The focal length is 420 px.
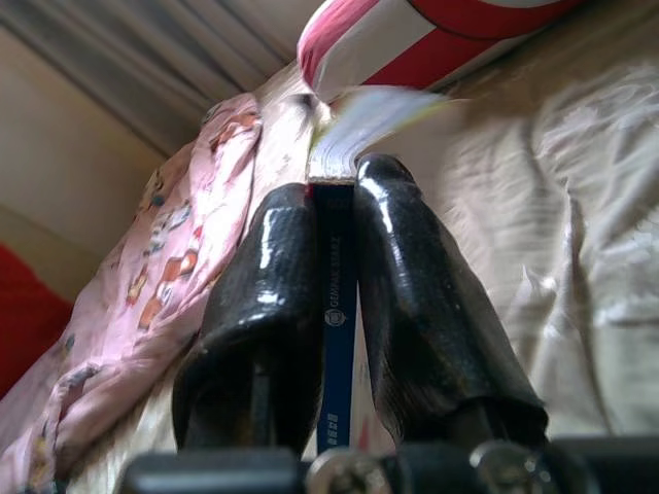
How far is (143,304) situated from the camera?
3.016 feet

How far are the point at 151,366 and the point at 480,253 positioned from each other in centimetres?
54.7

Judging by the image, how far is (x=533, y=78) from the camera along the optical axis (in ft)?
1.63

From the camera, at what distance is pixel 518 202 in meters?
0.41

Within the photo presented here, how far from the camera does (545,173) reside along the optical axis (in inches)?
16.11

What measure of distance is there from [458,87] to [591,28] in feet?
0.56

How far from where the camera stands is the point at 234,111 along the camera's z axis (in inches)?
49.71

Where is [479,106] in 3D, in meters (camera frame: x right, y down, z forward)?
(0.205, -0.184, 0.542)

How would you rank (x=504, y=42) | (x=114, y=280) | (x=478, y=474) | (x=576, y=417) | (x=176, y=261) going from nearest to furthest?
(x=478, y=474), (x=576, y=417), (x=504, y=42), (x=176, y=261), (x=114, y=280)

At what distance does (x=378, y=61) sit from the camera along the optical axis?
586mm

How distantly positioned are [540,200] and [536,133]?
9.9 centimetres

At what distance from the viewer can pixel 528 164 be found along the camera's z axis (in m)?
0.43

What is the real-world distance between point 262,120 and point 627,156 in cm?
98.9

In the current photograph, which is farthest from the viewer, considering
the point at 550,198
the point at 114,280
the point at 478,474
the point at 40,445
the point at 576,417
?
the point at 114,280

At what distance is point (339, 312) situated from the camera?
0.298 feet

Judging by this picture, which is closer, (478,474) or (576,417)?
(478,474)

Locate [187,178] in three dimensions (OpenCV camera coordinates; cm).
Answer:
(-42.2, -20.2, 125.7)

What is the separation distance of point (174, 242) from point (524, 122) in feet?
2.70

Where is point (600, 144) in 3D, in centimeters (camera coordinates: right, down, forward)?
(26.2, -9.5, 38.5)

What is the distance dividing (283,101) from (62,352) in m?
0.89

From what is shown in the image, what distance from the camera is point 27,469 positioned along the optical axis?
682 mm

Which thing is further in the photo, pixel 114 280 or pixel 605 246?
pixel 114 280
